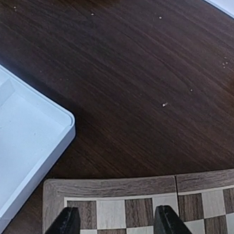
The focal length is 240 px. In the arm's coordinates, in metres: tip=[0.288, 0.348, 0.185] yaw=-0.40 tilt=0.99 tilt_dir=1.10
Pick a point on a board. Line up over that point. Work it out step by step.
Board: at (116, 185)
Where the gripper would land: (101, 224)
Offset right in the picture ≈ 0.015 m
Offset up in the picture ≈ 0.041 m
Picture right, in the arm's axes = (cos(yaw), sin(yaw)) = (cos(-0.40), sin(-0.40)) = (0.921, -0.389)
Picture up, in the arm's axes = (-sin(yaw), cos(yaw)) = (0.389, 0.921)
Move = offset right × picture right + offset up × picture up = 0.015 × (0.921, -0.389) + 0.041 × (0.389, 0.921) = (0.030, 0.032) m
Goal = tip + move = (0.288, 0.348) + (0.030, 0.032) = (0.318, 0.380) m
Distance to move = √(0.030² + 0.032²) = 0.044 m
Lined up before the move (within 0.02 m)? 0.044 ≥ 0.02, so no
